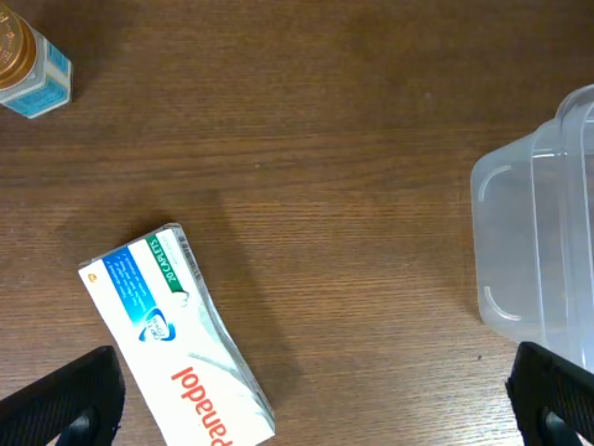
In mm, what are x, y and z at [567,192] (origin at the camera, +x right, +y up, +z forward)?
(108, 12, 153)

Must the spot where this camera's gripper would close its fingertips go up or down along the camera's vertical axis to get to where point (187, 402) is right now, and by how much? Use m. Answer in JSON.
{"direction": "down", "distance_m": 0.053}

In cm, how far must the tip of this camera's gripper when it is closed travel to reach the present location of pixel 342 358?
15.3

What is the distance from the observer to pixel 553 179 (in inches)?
6.35

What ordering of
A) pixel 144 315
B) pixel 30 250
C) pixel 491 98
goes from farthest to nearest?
pixel 491 98 → pixel 30 250 → pixel 144 315

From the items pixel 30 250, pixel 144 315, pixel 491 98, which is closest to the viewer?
pixel 144 315

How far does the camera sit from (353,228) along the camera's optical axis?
0.24m

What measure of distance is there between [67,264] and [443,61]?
25.7 cm

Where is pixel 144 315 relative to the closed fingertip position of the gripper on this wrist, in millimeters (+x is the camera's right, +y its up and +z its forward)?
(-78, -10, 101)

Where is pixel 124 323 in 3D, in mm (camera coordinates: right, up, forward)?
(-82, -48, 196)

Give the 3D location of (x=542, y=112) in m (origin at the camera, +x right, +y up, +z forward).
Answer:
(0.164, 0.074, 0.257)

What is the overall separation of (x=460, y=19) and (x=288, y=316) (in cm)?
22.0

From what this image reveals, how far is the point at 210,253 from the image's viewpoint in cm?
23.6

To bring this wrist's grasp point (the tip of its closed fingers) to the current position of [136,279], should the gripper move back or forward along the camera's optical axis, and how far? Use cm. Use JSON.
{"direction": "forward", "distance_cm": 10.2}

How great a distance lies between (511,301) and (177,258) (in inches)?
7.95

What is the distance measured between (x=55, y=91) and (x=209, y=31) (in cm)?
9.1

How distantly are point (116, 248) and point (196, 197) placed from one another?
0.05m

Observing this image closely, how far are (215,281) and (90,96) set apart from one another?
0.13m

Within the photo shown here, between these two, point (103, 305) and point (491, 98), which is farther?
point (491, 98)

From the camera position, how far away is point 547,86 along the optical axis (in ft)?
0.85

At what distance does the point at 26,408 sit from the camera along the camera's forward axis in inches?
2.69

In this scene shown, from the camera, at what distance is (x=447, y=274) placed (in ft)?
0.81

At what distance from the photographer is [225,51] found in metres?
0.24

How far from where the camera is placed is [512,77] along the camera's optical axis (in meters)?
0.26

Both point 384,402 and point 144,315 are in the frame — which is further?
point 384,402

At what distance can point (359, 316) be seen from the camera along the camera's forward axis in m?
0.24

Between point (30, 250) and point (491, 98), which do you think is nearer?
point (30, 250)
